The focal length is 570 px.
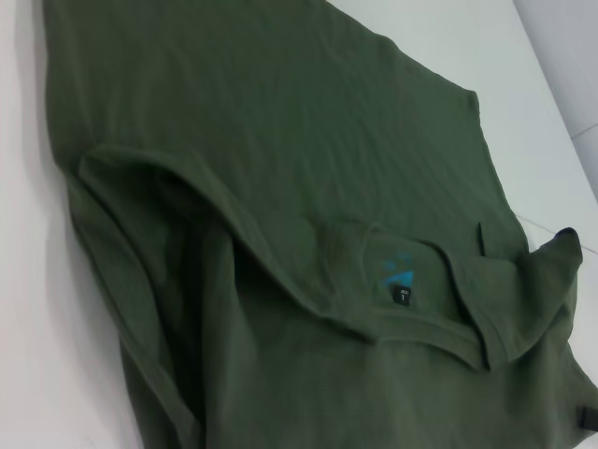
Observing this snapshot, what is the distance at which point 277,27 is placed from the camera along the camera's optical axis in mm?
444

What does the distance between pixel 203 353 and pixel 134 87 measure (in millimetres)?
153

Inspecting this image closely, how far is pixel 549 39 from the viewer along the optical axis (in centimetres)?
95.8

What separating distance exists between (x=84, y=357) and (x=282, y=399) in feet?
0.30

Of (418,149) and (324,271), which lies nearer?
(324,271)

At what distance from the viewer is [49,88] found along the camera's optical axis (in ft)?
0.91

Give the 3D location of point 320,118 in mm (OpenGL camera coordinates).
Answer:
(21, 83, -433)

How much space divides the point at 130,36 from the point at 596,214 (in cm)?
72.9

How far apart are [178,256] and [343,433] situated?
0.418 feet

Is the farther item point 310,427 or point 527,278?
point 527,278

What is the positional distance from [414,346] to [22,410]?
256 mm

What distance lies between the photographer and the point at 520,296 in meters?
0.51

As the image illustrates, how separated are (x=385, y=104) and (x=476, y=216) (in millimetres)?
137

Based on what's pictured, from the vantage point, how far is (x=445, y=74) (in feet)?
2.14

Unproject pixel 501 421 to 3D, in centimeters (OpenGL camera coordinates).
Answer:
(15.4, -14.3, -42.5)

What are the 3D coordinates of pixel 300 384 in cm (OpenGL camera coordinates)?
(0.4, -7.9, -28.5)

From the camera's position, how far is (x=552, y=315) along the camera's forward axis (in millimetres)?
480

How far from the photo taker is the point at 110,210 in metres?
0.25

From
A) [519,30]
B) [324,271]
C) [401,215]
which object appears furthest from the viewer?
[519,30]

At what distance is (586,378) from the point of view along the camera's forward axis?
1.690 ft

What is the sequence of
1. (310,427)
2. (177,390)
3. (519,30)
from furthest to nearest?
(519,30)
(310,427)
(177,390)

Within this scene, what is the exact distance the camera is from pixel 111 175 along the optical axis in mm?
253

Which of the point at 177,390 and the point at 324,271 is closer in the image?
the point at 177,390
